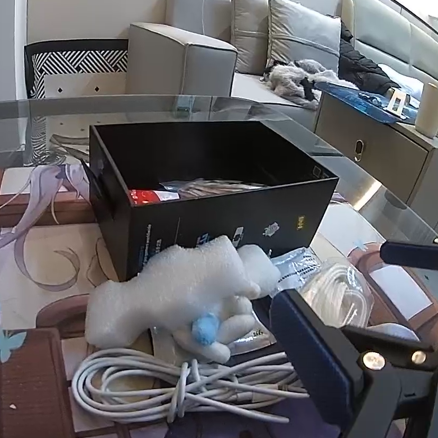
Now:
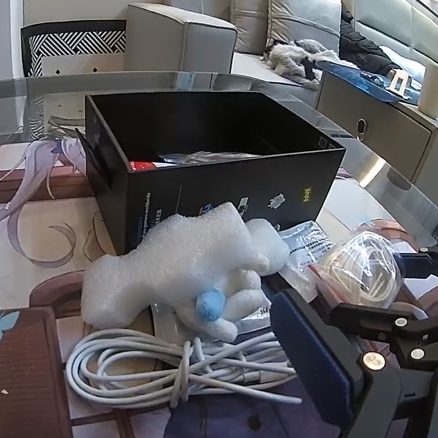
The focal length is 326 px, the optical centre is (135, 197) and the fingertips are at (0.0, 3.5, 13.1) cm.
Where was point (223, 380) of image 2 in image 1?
[216, 399]
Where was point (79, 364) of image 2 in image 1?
[83, 380]
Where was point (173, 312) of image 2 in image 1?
[171, 335]
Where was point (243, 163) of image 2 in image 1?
[239, 195]
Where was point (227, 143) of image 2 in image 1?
[225, 170]
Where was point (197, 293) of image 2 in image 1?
[193, 319]
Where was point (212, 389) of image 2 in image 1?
[207, 407]
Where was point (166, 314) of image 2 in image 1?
[165, 337]
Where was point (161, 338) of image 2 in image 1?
[159, 358]
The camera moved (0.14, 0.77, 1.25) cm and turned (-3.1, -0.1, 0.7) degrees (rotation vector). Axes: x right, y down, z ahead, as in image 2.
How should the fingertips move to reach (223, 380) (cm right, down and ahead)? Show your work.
Match in image 1: (216, 399)
Lens distortion: too large to triangulate
Depth by eye ≈ 13.1 cm
Right of the camera ≈ 4.1 cm
Down from the camera ≈ 8.5 cm
Offset = (right, down, depth) − fingertips = (4.1, 8.5, 13.1) − (0.0, 3.5, 13.1) = (4.1, 5.0, 0.0) cm
Between the fingers? no
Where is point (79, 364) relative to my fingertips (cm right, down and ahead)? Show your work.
Match in image 1: (83, 380)
Lens distortion: too large to triangulate
Depth by eye ≈ 14.4 cm
Right of the camera ≈ -2.8 cm
Down from the camera ≈ 8.2 cm
Offset = (right, down, depth) − fingertips = (-2.8, 8.2, 14.4) − (0.0, 3.5, 13.1) = (-2.8, 4.7, 1.3) cm
Between the fingers? no
